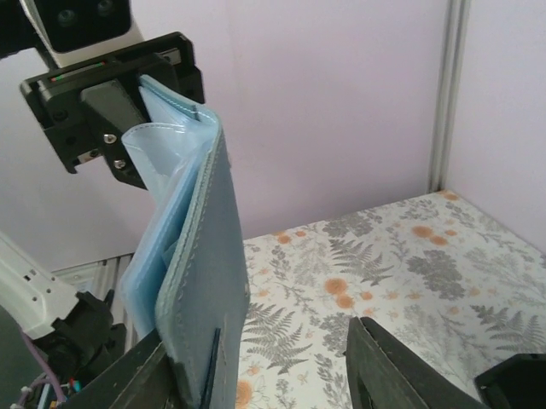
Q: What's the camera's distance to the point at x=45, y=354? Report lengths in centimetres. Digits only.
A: 44.9
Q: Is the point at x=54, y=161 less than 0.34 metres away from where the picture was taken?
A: nope
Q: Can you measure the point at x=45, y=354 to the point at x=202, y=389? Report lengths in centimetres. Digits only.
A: 47.1
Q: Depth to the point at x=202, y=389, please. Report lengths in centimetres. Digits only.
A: 8.9
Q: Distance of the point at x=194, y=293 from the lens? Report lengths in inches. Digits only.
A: 3.4
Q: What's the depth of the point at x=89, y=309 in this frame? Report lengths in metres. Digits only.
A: 0.476
